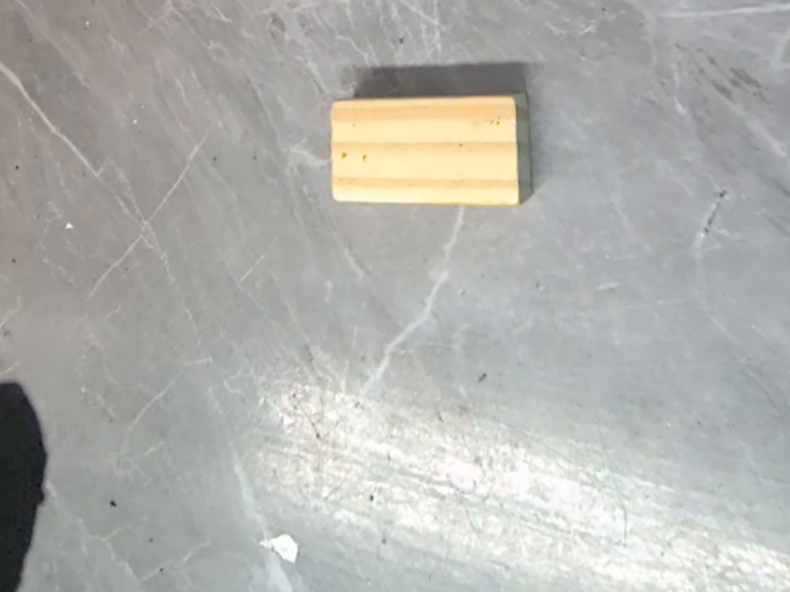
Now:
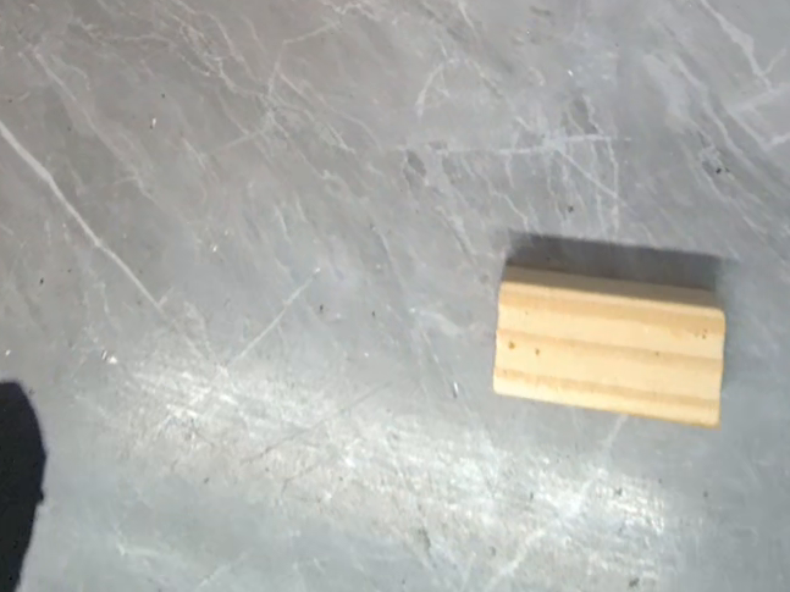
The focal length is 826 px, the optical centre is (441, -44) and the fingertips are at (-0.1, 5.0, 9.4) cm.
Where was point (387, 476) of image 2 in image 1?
[274, 298]
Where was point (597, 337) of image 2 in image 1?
[411, 137]
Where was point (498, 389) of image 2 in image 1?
[339, 198]
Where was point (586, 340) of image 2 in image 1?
[402, 141]
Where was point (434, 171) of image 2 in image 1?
[291, 27]
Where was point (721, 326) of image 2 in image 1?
[512, 113]
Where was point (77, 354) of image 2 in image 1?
[43, 224]
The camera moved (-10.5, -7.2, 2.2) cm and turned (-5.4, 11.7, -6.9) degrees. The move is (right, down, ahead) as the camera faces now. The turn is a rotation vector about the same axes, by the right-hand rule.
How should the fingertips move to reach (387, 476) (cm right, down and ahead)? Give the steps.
Same point in image 1: (274, 298)
Lens distortion: small
Without the rotation = (274, 298) rotated by (5.4, -11.7, 6.9) degrees = (60, 197)
Disparity in x = 60 - 387 = -327 px
Pixels from centre = 60 - 441 = -381 px
Depth = (focal length * move right - pixels from centre * move ahead) / disparity = (826 * (-10.5) - (-381) * 2.2) / (-327) = (-8673 - (-838.2)) / (-327) = -7834.8 / (-327) = 24.0 cm
Right of the camera: about -1.5 cm
Down from the camera: about 14.2 cm
From the fingertips = (right, down, depth) - fingertips = (-1.5, 14.2, 24.0) - (-0.1, 5.0, 9.4) = (-1.4, 9.2, 14.6) cm
Between the fingers? no
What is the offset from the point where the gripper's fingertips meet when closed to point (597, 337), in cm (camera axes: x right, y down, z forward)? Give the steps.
Same point in image 1: (411, 137)
Lens distortion: small
Without the rotation = (411, 137) rotated by (5.4, -11.7, 6.9) degrees = (223, 46)
Disparity in x = 223 - 597 = -374 px
Pixels from centre = 223 - 441 = -218 px
Depth = (focal length * move right - pixels from centre * move ahead) / disparity = (826 * (-10.5) - (-218) * 2.2) / (-374) = (-8673 - (-479.6)) / (-374) = -8193.4 / (-374) = 21.9 cm
Right of the camera: about 4.2 cm
Down from the camera: about 9.5 cm
From the fingertips = (right, down, depth) - fingertips = (4.2, 9.5, 21.9) - (-0.1, 5.0, 9.4) = (4.3, 4.5, 12.5) cm
Between the fingers? no
